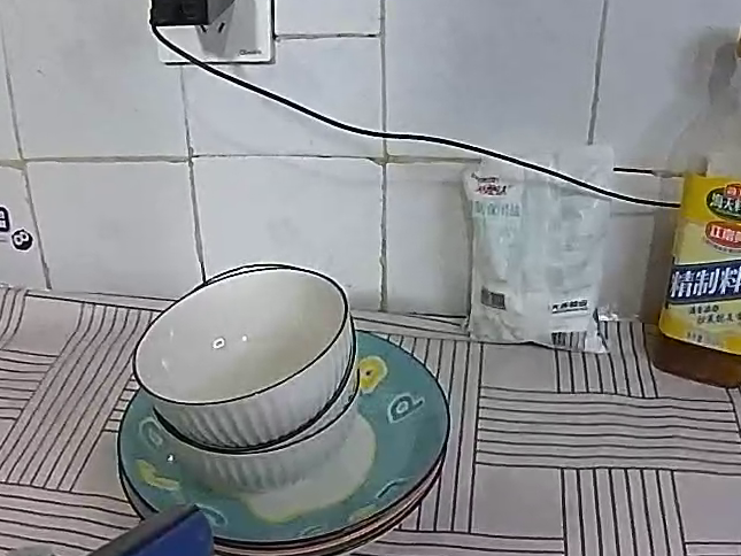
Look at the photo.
Moving the white bowl near column 242, row 365 over to the blue plate near column 402, row 427 requires a horizontal shift in the frame to the right.
Answer: to be horizontally centred in the photo, the yellow-labelled bottle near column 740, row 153 moves left.
Vertical direction in the photo, the blue plate near column 402, row 427 to the yellow-labelled bottle: up.
